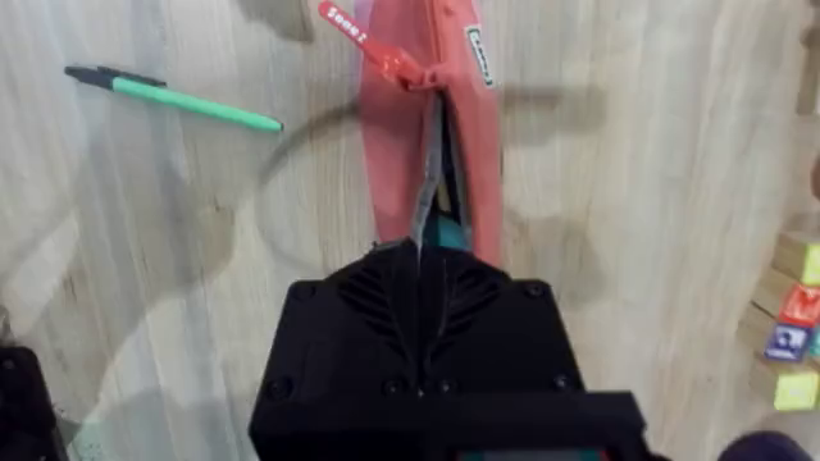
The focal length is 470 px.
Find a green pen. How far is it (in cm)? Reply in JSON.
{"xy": [141, 87], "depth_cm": 31.6}
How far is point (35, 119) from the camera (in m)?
0.331
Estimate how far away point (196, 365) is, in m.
0.390
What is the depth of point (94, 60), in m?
0.319
